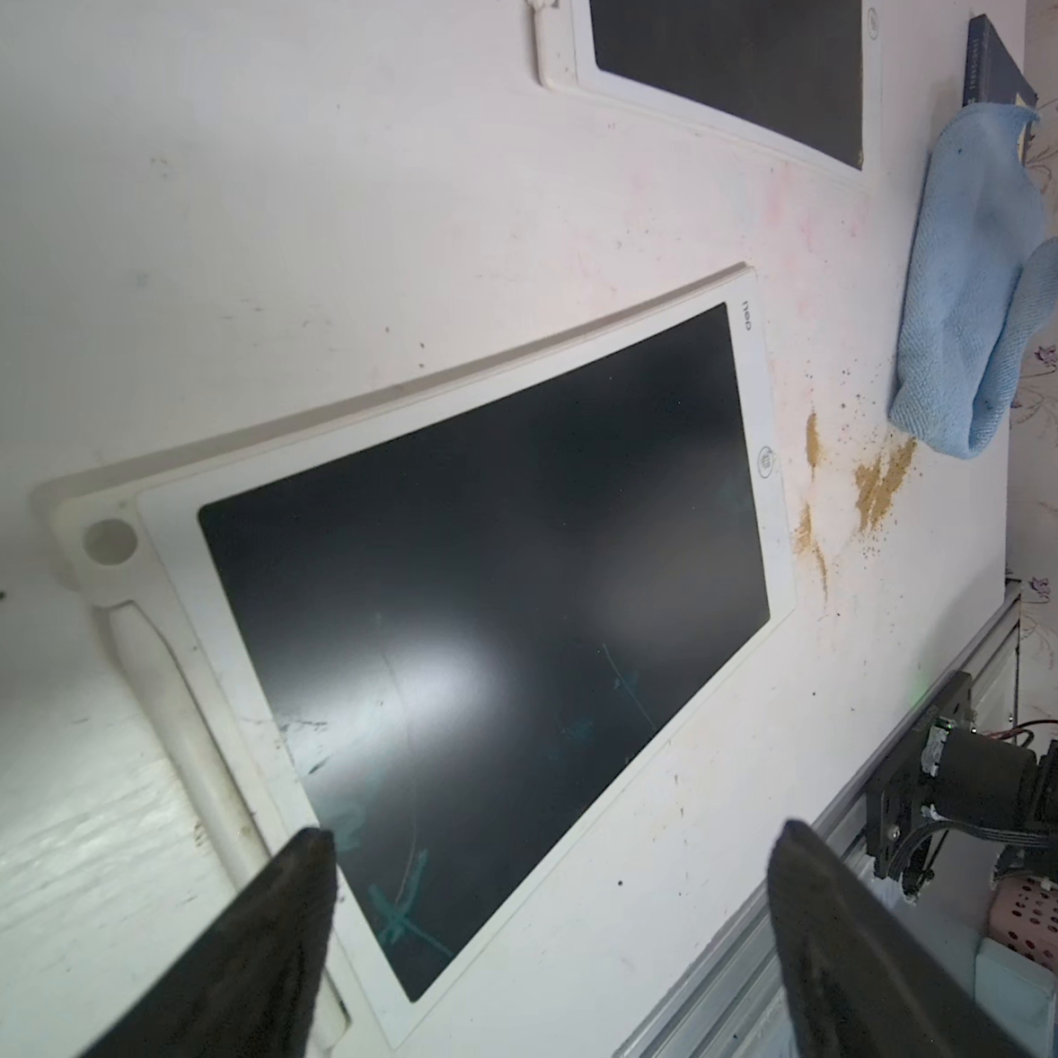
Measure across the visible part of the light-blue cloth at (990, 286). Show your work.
Real size ≈ 22.3 cm
Edges: (958, 457), (1024, 108)
Size in the image = √((1024 − 958)² + (457 − 108)²) = 355 px
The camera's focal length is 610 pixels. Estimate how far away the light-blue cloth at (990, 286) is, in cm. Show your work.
Depth = focal length × real size / size in the image = 610 × 22.3 / 355 = 38.3 cm
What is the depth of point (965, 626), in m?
0.532
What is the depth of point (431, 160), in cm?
15.8
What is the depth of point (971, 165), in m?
0.381
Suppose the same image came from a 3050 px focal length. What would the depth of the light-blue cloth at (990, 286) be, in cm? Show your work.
Depth = focal length × real size / size in the image = 3050 × 22.3 / 355 = 191.6 cm
